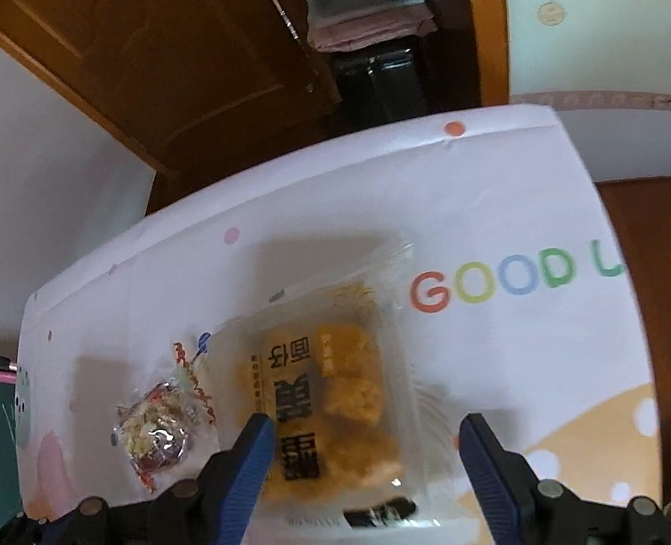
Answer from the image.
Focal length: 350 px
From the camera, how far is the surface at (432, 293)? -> 159 mm
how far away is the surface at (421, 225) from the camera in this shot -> 174 mm
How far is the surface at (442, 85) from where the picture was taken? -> 737 mm
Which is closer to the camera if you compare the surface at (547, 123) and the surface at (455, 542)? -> The surface at (455, 542)
